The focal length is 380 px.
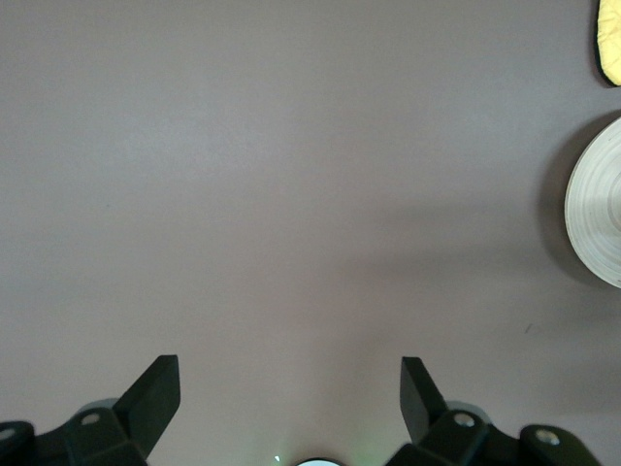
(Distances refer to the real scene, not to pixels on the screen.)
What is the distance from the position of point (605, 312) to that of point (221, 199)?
0.70 m

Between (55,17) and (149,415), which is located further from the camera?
(55,17)

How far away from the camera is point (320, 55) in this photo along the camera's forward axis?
0.58 m

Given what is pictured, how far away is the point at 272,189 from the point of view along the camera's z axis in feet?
2.03

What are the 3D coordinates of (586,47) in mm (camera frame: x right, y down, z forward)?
(423, -294, 578)

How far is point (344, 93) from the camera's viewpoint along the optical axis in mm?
591

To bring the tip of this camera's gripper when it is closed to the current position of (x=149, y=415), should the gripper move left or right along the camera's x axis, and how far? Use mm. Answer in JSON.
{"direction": "left", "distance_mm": 45}

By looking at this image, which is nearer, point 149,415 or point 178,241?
point 149,415

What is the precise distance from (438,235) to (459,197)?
71mm

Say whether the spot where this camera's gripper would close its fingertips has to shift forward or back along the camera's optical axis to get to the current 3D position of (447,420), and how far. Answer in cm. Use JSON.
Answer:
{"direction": "back", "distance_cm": 5.7}

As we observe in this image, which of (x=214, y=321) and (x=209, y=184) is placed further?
(x=214, y=321)

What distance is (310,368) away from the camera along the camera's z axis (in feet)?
2.23

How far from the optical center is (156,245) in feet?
2.09

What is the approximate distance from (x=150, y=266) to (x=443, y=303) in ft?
1.68

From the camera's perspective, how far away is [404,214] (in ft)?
2.06

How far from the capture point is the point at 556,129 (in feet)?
1.97

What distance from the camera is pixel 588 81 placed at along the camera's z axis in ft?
1.93

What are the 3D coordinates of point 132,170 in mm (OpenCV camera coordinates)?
(-298, -110, 615)

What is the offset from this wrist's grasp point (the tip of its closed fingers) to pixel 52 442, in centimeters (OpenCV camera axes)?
(-6.2, -0.6, -6.1)

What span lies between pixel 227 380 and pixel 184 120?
18.00 inches

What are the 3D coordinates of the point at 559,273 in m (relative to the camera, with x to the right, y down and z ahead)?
(0.425, 0.062, 0.645)

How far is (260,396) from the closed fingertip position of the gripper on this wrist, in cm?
58.0

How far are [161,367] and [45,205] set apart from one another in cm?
63.7

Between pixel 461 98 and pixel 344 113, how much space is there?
18.6 centimetres

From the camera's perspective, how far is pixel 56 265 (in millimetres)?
645

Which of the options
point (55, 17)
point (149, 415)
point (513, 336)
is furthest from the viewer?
point (513, 336)

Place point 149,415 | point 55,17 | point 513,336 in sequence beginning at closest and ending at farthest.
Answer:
point 149,415 → point 55,17 → point 513,336
